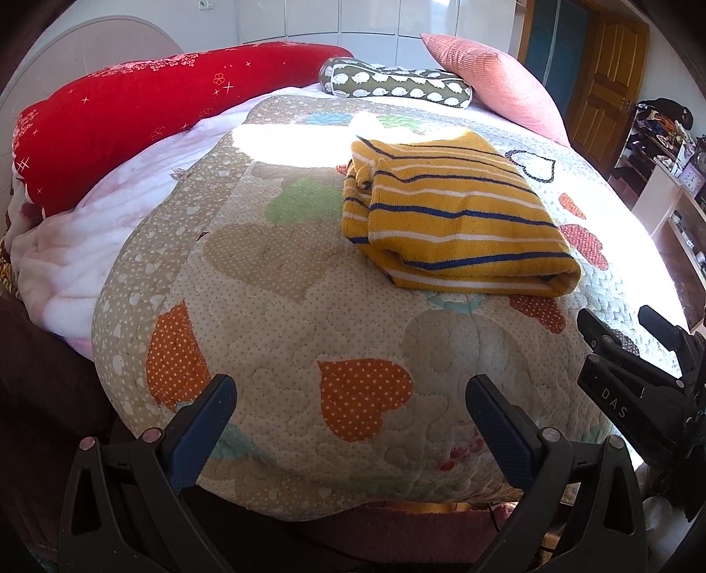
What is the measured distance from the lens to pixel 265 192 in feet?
0.937

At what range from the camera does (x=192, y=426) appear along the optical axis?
0.222 feet

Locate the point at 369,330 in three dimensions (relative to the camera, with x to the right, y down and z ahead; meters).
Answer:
(0.012, 0.022, 0.179)

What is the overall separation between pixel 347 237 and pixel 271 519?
297 mm

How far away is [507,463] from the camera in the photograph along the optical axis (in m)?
0.063

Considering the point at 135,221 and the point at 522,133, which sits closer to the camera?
the point at 135,221

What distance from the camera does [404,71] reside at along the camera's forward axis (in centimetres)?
54.0

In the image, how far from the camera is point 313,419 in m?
0.156

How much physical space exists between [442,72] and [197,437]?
35.41 inches

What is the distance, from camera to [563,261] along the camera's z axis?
6.52 inches

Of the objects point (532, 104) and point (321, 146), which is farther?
point (532, 104)

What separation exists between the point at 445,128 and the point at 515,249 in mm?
373

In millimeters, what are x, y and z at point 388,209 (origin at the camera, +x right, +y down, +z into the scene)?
(26, -61, 182)

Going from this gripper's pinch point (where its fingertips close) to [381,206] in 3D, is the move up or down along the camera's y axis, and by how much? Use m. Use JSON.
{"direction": "up", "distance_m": 0.098}

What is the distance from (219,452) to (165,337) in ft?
0.347

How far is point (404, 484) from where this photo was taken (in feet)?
0.512

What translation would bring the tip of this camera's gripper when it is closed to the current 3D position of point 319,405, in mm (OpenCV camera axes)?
(-19, 32, 28)

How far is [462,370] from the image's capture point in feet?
0.543

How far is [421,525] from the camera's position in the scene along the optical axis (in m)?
0.239

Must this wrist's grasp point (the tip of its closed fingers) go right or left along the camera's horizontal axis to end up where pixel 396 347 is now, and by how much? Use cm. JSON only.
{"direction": "right", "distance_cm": 3.0}

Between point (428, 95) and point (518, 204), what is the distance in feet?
1.888

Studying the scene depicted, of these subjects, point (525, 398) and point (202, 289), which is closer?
point (525, 398)

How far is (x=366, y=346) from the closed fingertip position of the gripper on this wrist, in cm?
4.4

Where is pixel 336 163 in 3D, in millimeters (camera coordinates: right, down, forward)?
(-20, -178, 331)

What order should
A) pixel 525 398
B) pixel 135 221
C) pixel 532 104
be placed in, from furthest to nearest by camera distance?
pixel 532 104 → pixel 135 221 → pixel 525 398

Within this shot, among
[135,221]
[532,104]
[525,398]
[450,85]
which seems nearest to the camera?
[525,398]

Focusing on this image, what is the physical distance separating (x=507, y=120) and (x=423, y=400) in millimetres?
860
